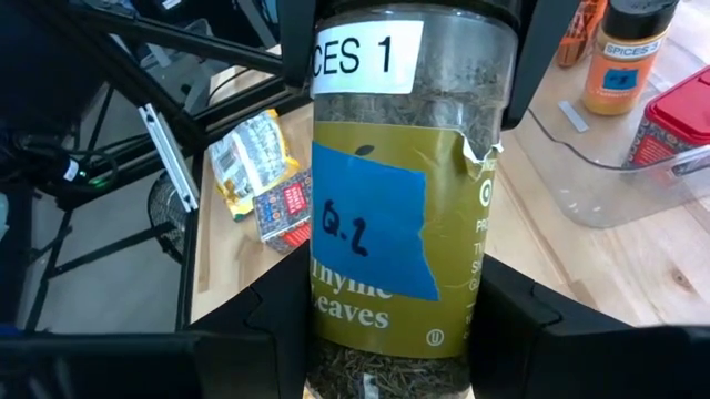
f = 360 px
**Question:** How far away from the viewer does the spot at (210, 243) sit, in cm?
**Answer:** 45.4 cm

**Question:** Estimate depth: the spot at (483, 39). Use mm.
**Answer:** 65 mm

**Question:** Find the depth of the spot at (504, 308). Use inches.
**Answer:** 2.9 in

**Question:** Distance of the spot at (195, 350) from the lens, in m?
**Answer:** 0.036 m

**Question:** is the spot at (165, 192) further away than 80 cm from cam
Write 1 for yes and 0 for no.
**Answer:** 1

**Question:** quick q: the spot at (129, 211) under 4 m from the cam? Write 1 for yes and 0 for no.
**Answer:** 1

